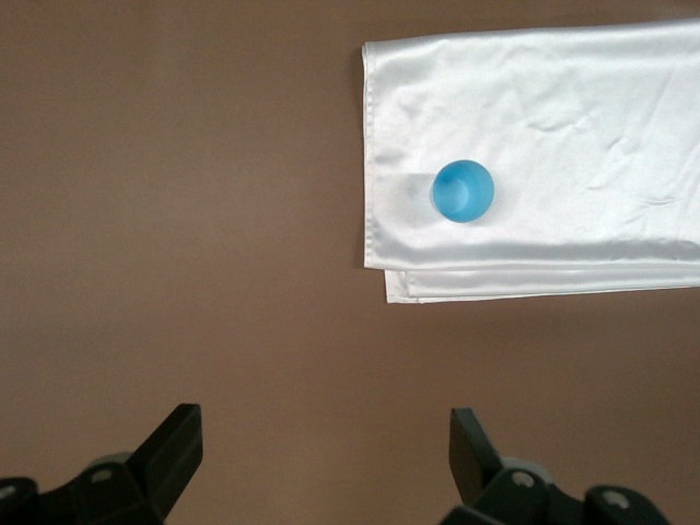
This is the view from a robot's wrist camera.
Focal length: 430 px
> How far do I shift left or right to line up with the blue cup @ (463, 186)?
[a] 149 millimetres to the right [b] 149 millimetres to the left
[a]
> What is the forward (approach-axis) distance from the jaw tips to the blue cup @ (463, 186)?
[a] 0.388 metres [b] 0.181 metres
[a]
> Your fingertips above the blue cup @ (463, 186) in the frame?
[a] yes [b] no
[b]
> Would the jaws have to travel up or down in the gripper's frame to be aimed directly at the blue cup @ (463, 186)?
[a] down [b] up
[b]
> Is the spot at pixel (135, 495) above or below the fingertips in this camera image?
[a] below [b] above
[a]
